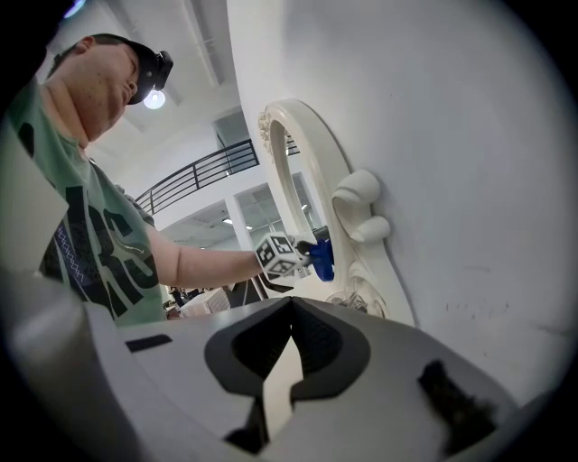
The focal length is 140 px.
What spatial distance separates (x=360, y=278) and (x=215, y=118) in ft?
16.39

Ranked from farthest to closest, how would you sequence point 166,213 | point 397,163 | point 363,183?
point 166,213
point 363,183
point 397,163

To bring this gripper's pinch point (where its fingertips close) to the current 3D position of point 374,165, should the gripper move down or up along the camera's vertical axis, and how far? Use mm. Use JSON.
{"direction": "up", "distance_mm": 130}

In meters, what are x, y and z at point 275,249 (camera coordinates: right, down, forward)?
(-0.030, 0.042, 0.289)

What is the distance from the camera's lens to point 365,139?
0.13 m

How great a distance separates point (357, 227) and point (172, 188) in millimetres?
4401

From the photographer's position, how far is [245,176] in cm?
291.3

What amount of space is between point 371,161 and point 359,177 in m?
0.03

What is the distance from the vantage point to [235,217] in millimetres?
2868

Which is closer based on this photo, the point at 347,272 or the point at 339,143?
the point at 339,143

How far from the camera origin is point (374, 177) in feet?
0.45

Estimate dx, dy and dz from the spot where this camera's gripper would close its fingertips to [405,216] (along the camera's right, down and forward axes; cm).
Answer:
(13.2, -6.8, 1.6)

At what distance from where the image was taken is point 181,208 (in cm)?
283.4

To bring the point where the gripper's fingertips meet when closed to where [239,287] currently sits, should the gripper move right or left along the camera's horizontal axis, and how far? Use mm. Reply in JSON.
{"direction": "left", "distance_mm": 419}

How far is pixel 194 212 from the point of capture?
9.345 feet

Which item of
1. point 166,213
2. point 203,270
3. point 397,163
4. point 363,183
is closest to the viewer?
point 397,163

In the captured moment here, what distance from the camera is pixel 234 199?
2.89 meters

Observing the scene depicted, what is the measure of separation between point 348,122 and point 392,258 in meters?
0.19

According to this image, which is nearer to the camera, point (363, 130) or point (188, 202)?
point (363, 130)

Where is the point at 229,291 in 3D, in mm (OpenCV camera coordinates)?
(-516, 524, 1060)

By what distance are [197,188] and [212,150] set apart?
3.728 feet

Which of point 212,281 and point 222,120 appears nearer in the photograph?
point 212,281

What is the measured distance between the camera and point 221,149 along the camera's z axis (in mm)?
3067

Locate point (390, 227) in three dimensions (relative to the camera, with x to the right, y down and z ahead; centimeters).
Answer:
(12.6, -0.3, 14.8)

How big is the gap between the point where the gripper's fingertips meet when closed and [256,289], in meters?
1.12

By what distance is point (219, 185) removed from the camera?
289.2cm

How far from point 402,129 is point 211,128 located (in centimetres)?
473.8
